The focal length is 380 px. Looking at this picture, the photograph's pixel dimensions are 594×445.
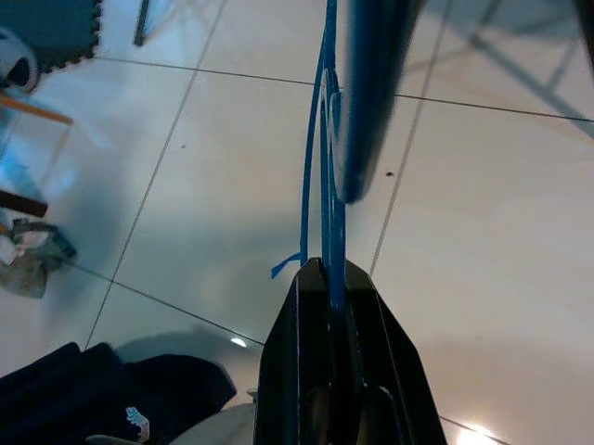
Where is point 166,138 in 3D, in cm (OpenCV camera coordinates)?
(-34.1, -20.6, 97.9)

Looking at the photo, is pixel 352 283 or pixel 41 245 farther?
pixel 41 245

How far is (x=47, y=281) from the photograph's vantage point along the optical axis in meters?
0.986

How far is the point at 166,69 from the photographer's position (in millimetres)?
1042

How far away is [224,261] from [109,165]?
456mm

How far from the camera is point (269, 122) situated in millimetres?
883

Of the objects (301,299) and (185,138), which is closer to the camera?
(301,299)

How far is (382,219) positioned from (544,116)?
375 mm

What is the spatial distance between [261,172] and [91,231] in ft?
1.615

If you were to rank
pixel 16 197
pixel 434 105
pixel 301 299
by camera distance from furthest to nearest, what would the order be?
pixel 16 197 > pixel 434 105 > pixel 301 299

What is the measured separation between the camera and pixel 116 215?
96.7cm

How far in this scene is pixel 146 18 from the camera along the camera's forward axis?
1.127 m

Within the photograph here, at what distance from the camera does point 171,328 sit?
852 mm

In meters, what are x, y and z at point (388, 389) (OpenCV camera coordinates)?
(0.016, 0.030, 0.065)

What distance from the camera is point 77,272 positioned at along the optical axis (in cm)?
96.1

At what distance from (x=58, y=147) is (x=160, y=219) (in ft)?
1.516

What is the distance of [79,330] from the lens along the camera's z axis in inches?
35.86

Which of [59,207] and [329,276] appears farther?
[59,207]

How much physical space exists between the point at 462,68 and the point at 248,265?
627mm

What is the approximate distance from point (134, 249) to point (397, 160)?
65.9 centimetres

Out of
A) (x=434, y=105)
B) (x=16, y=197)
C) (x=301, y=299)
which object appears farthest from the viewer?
(x=16, y=197)

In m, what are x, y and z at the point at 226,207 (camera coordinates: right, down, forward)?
(-0.162, -0.024, 0.869)

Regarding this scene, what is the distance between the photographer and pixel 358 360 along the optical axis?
6.8 cm
